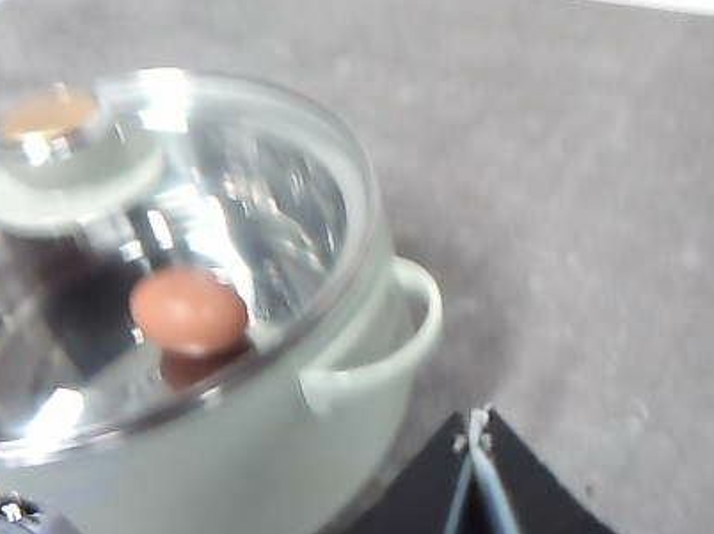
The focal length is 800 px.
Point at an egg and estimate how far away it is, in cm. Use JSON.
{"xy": [185, 311], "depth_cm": 36.1}
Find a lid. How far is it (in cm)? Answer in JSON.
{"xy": [36, 213], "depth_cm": 31.1}
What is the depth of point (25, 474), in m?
0.268
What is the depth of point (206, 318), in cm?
36.3
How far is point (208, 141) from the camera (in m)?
0.417
